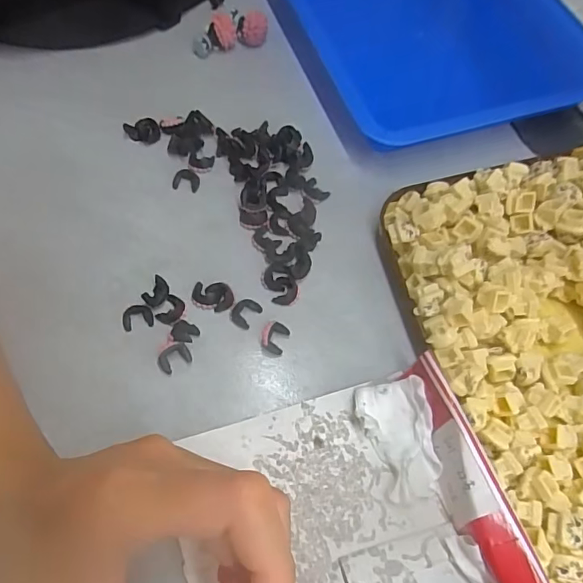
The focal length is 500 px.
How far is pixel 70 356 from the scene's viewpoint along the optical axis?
0.244 meters

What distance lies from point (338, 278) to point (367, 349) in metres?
0.045

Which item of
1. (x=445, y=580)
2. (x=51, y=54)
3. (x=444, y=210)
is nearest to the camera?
(x=445, y=580)

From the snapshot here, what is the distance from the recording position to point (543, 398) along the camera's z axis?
0.240m

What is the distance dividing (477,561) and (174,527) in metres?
0.134

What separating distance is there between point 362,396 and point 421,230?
0.094 metres

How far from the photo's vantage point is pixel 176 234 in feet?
0.940

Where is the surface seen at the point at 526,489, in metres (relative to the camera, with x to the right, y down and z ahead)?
(0.101, 0.086, 0.220)

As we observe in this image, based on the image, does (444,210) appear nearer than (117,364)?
No

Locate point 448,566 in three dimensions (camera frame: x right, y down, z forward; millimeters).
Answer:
(65, 115, 206)

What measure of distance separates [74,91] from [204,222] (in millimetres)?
140

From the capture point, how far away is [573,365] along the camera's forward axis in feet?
0.814

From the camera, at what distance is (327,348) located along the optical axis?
0.258 metres

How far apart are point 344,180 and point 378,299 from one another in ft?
0.275

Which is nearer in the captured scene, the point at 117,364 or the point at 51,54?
the point at 117,364

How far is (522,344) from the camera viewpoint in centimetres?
24.9

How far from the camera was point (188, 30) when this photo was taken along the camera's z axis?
36.6 centimetres

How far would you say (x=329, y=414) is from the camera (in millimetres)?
239

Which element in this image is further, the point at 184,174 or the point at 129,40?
the point at 129,40

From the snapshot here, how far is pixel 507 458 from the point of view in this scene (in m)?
0.225

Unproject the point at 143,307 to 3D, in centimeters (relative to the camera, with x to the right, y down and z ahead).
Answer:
(-7.8, 0.8, 25.6)

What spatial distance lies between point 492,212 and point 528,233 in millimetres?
24

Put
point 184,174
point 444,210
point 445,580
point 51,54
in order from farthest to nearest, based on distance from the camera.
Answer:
1. point 51,54
2. point 184,174
3. point 444,210
4. point 445,580
